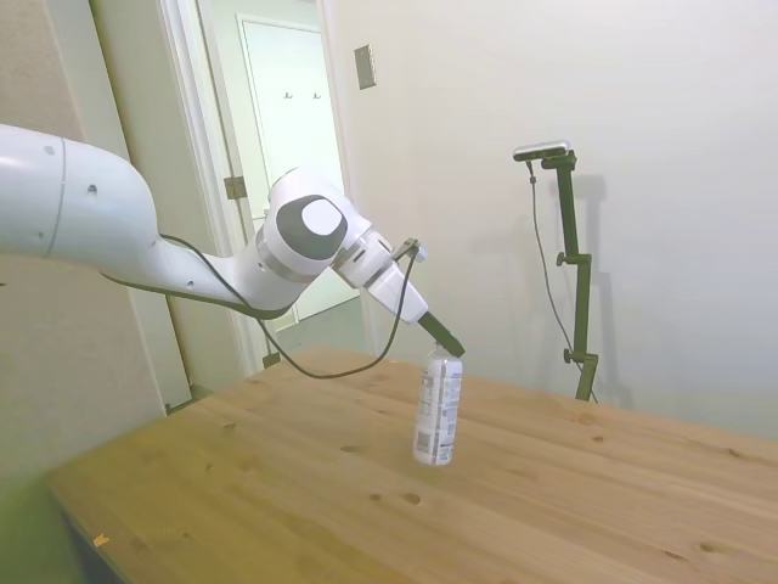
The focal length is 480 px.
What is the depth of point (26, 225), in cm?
39.3
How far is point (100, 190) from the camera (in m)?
0.42
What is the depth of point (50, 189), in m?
0.39
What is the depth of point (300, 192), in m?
0.63
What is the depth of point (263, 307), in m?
0.63
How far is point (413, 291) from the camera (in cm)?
61.0
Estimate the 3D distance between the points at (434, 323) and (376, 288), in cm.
12.1
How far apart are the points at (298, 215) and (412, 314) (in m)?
0.19
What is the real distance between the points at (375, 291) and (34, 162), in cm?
36.6
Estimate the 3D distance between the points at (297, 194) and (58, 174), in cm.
27.7
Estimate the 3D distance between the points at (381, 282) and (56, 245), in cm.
34.2
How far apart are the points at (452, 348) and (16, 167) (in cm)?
53.8
